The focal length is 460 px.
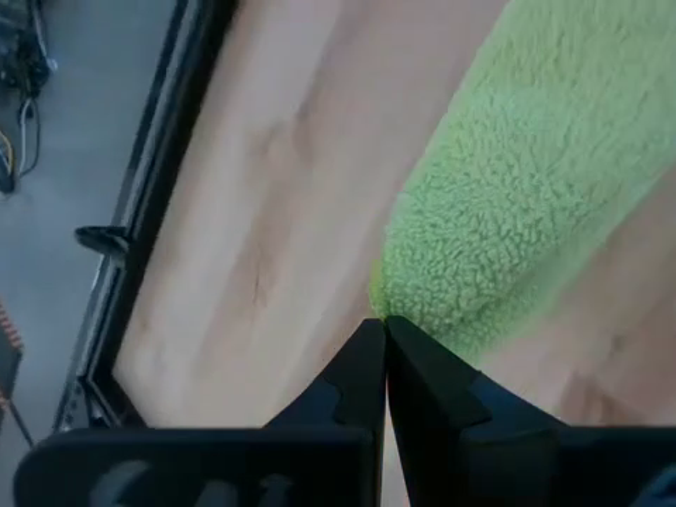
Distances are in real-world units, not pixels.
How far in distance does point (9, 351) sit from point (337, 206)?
325.7cm

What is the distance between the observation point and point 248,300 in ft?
1.121

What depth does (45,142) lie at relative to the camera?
7.846 ft

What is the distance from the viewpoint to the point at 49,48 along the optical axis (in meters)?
2.304

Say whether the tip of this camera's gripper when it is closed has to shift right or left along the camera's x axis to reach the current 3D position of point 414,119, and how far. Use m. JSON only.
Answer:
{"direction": "right", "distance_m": 0.033}

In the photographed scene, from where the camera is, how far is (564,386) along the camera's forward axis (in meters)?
0.218

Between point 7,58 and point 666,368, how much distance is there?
127.97 inches

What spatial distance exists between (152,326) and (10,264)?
292.9 cm

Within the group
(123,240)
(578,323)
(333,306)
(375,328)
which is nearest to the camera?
(375,328)

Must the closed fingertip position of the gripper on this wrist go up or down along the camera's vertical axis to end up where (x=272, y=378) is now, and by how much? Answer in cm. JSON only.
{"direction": "down", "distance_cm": 7.0}

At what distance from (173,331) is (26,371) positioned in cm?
290.7

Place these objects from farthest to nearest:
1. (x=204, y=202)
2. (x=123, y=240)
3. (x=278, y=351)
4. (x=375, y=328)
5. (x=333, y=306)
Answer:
(x=123, y=240), (x=204, y=202), (x=278, y=351), (x=333, y=306), (x=375, y=328)

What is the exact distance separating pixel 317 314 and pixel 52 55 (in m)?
2.664

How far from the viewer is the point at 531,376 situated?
0.744ft

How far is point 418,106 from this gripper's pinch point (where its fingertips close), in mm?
183

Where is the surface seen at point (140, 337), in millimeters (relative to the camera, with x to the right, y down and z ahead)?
(-187, 79, 430)

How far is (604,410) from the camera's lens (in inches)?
8.19

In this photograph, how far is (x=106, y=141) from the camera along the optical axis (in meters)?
2.048

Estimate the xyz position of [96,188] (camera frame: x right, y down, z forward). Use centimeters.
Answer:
(-112.5, -30.5, 212.1)

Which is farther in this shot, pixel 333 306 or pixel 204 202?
pixel 204 202

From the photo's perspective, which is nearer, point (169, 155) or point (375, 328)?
point (375, 328)

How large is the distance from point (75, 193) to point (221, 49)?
224.8 centimetres

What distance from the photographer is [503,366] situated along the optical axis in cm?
23.5

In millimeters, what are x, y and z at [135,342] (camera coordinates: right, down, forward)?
(-193, 85, 433)

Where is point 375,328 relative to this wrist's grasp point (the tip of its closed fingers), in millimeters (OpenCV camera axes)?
(-2, -4, -11)

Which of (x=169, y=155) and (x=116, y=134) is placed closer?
(x=169, y=155)

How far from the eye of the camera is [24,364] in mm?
2677
